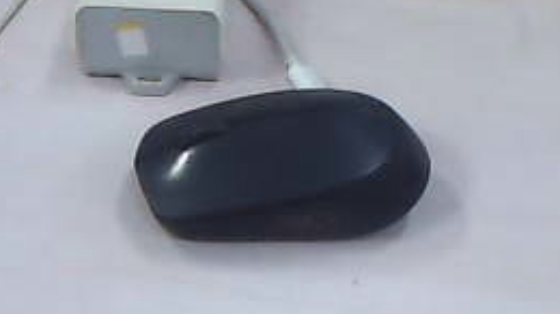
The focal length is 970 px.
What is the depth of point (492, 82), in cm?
41.2
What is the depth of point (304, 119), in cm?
31.8
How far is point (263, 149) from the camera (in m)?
0.308
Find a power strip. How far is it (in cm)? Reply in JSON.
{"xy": [149, 18], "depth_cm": 37.4}
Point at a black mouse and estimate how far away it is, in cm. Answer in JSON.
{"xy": [283, 164], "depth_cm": 30.5}
